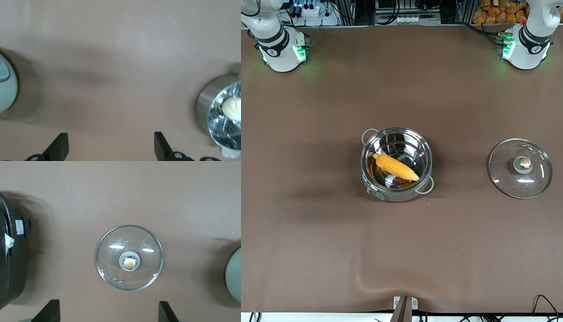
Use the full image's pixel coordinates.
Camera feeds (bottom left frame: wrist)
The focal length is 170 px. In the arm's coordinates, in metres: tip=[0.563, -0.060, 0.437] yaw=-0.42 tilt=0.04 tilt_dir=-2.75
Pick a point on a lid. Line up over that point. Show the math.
Lid: at (130, 257)
Spot straight below the gripper: (120, 249)
Gap right in the image ≈ 0.031 m
Gap up in the image ≈ -0.019 m
Image right, in the arm's axes = (cos(yaw), sin(yaw)) = (cos(-0.42), sin(-0.42)) = (0.913, -0.408)
Image up, in the arm's axes = (-sin(yaw), cos(yaw)) = (0.408, 0.913)
Move = gap right × image right + gap up × image up = 0.031 × (0.913, -0.408) + (-0.019) × (0.408, 0.913) = (0.021, -0.030) m
Target = tip + move = (0.563, -0.060) + (0.021, -0.030) = (0.584, -0.090) m
Distance to move = √(0.021² + (-0.030)²) = 0.037 m
Lined up before moving (within 0.02 m)? 0.037 ≥ 0.02, so no
